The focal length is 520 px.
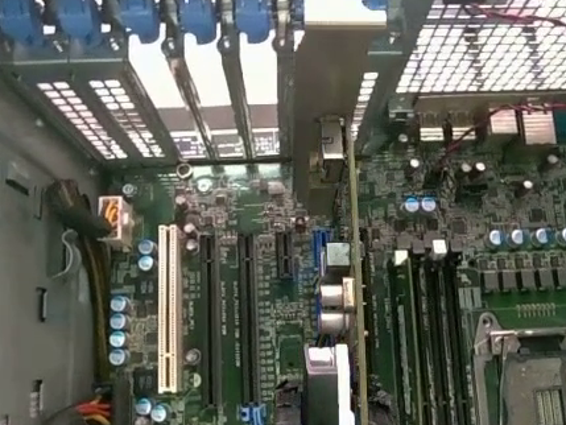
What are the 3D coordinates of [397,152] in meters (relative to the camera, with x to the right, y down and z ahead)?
(0.066, -0.034, 0.300)

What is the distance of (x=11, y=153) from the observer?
0.674 feet

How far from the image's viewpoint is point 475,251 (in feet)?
0.930

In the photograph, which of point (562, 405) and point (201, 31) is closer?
point (201, 31)

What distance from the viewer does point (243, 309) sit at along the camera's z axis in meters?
0.276

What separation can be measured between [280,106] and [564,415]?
215 mm

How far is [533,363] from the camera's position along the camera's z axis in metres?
0.266

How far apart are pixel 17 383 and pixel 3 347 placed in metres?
0.018

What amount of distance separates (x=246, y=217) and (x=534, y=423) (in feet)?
0.619

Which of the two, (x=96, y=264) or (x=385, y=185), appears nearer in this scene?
(x=96, y=264)

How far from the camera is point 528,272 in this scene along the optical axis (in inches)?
10.72

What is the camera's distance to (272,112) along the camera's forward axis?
244 millimetres

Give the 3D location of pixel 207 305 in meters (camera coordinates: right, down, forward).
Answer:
(-0.039, 0.048, 0.269)

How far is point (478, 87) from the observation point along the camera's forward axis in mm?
265

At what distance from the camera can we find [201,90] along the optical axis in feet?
0.725

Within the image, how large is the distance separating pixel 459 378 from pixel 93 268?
199mm

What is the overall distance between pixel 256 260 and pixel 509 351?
14.4 centimetres

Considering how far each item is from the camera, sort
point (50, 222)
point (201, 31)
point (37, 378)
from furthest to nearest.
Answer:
point (50, 222)
point (37, 378)
point (201, 31)

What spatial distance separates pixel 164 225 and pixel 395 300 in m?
0.133

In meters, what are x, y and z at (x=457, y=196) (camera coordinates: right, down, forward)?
(0.099, -0.009, 0.291)

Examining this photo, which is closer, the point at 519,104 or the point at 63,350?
the point at 63,350

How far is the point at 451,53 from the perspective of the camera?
23.4 centimetres

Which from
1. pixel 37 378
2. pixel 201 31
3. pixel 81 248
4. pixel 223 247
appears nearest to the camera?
pixel 201 31
